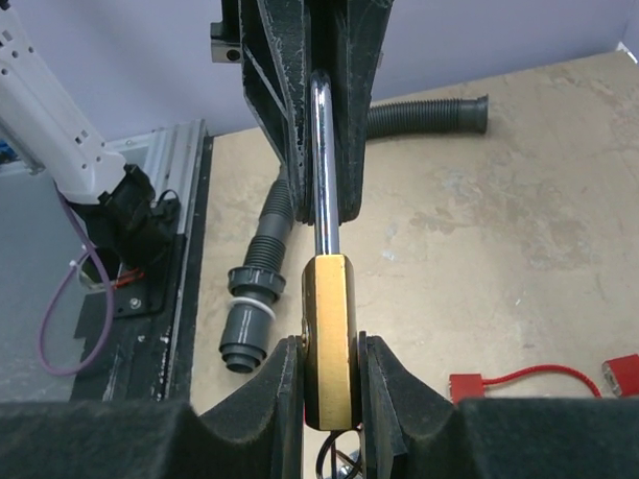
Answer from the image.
- I'd like the distance from the camera to the point at (351, 61).
[A] 16.0cm [B] 8.0cm [C] 5.6cm [D] 11.3cm
- A
- quick check: the point at (541, 101) or the point at (347, 351) closer to cam?
[A] the point at (541, 101) [B] the point at (347, 351)
- B
- How much farther into the scene does the point at (392, 130) lie than the point at (544, 180)?
[A] 34.9cm [B] 10.1cm [C] 23.1cm [D] 15.3cm
- B
- Along the viewing direction, how far away is the point at (20, 38)?
[A] 68.4cm [B] 114.3cm [C] 24.4cm [D] 40.9cm
- D
